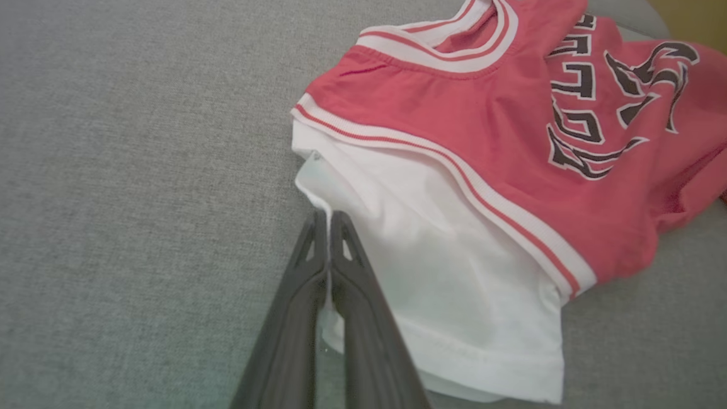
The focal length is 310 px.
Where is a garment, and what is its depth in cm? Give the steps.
Position in the image: (513, 138)
Endpoints: (354, 45), (637, 270)
Apparent size = sqrt((637 - 354)^2 + (270 - 45)^2) = 362 px
True size: about 18.6 cm
Distance = focal length * true size / apparent size = 310 * 18.6 / 362 = 15.9 cm
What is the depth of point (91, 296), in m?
0.112
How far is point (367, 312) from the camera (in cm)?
6.8
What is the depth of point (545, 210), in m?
0.138
